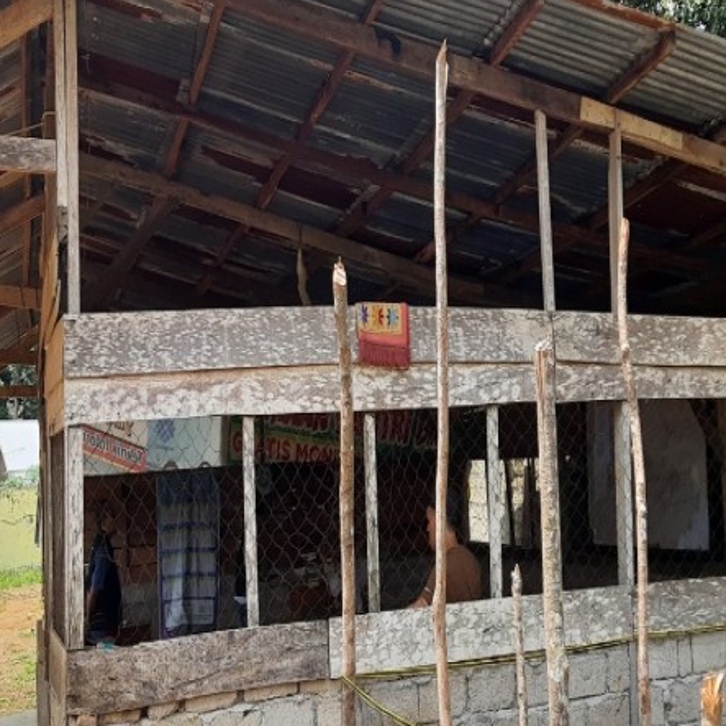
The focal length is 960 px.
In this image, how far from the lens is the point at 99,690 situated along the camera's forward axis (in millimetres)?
3932

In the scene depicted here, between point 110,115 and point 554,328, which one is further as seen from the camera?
point 110,115

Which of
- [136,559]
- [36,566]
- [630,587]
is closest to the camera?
[630,587]

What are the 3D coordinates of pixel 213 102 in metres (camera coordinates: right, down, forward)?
(-0.88, -1.53, 5.73)

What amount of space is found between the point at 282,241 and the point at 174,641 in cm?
438

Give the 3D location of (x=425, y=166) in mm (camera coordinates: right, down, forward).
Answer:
(385, -1212, 6006)

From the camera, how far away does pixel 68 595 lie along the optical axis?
4115 millimetres

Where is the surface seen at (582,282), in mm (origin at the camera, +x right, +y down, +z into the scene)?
(1870, -678, 8236)

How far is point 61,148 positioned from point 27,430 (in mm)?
21580

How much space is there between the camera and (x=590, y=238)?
683cm

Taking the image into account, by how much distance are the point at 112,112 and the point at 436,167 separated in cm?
334

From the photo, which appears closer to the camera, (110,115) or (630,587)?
(630,587)

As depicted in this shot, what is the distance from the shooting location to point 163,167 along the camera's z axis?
6.70 meters

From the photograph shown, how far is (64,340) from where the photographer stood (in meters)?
4.09

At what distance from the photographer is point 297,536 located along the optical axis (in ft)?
29.2

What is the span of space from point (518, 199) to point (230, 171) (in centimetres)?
197

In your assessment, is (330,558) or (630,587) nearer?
(630,587)

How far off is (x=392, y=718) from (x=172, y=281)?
6.21 m

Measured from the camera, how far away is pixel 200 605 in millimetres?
6216

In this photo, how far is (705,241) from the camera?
6.89 m

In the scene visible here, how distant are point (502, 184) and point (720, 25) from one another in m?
8.58

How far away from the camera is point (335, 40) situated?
14.9 ft

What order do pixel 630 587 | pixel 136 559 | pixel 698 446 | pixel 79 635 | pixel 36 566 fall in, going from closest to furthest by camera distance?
pixel 79 635 → pixel 630 587 → pixel 698 446 → pixel 136 559 → pixel 36 566
